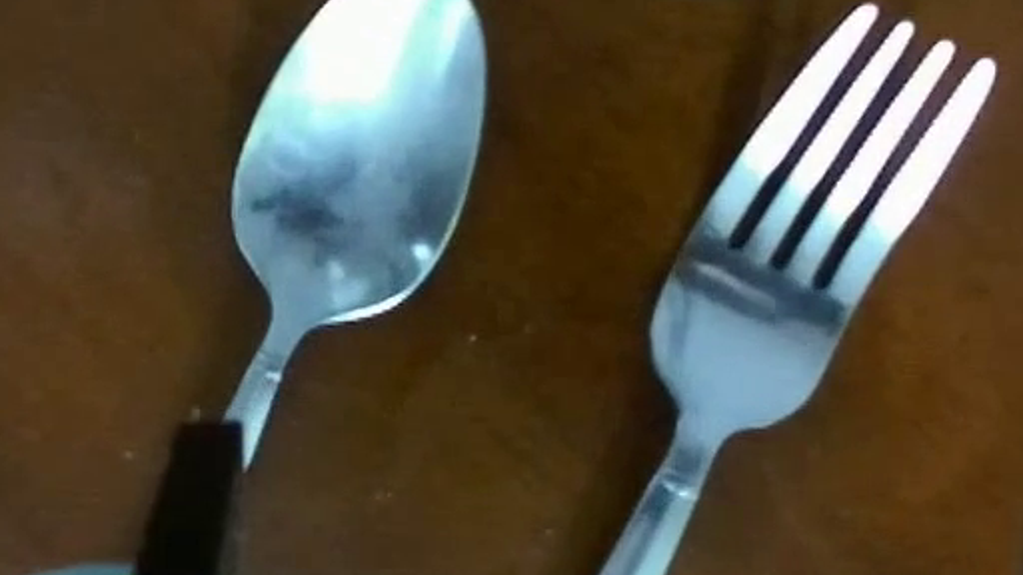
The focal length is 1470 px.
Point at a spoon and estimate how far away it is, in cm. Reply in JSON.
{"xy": [354, 164], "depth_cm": 21.2}
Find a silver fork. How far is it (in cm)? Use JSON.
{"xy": [754, 304], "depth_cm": 21.9}
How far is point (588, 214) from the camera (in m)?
0.22
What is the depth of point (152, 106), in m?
0.23
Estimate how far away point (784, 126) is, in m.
0.22
